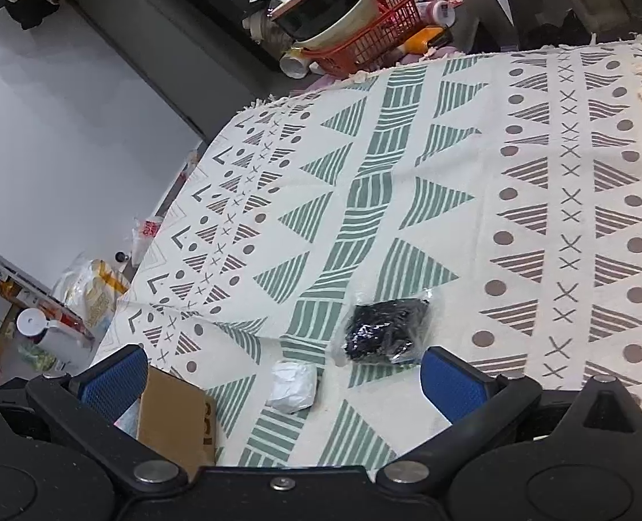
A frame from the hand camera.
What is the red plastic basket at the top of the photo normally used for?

It is normally used for holding and organising loose items.

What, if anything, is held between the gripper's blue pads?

Nothing is held between the blue pads.

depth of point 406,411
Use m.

0.313 m

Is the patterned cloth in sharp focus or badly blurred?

In sharp focus

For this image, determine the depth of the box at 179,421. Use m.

0.371 m

